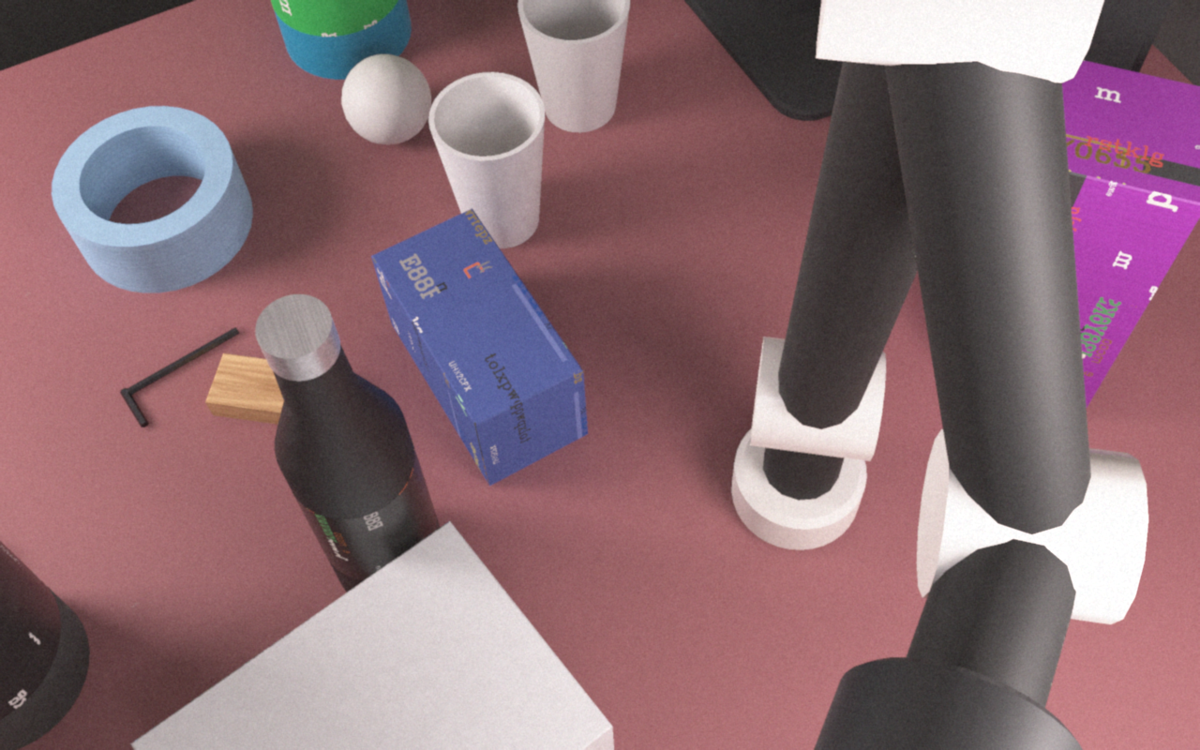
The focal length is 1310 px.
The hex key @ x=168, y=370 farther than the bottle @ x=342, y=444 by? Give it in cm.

The hex key @ x=168, y=370 sits 21.2 cm further back.

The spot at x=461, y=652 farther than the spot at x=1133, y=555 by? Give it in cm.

The spot at x=461, y=652 sits 22.3 cm further back.

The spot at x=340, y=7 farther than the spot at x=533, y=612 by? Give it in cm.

The spot at x=340, y=7 sits 14.4 cm further back.

